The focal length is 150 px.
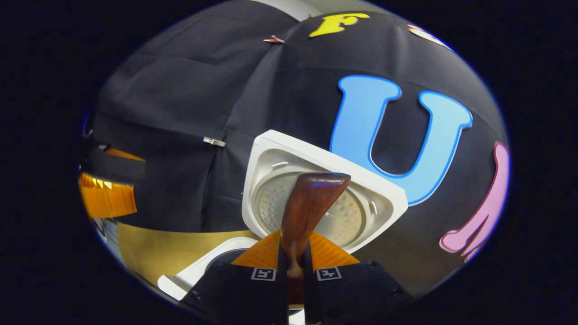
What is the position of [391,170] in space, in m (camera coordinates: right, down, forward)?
(0.210, 0.010, 0.248)

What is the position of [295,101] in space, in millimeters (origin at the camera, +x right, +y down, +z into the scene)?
(18, -245, 437)

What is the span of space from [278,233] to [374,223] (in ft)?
0.460

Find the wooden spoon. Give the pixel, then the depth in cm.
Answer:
(311, 203), 8.1 cm

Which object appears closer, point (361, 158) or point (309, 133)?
point (361, 158)

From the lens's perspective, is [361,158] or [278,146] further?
[361,158]

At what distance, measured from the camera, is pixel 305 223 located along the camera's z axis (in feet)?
0.277

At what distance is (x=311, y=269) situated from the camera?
0.067m

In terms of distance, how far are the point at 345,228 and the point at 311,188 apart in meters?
0.154

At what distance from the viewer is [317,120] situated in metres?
0.386

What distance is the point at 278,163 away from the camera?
0.191 m

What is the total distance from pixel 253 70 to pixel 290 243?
75.4 cm

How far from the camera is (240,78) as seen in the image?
51.8cm

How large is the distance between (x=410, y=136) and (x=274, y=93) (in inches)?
19.65

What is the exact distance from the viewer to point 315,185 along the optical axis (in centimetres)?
7.8

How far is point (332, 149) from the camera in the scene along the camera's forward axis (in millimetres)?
350

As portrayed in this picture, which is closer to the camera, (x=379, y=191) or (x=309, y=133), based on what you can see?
(x=379, y=191)

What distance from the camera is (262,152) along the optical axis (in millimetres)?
183
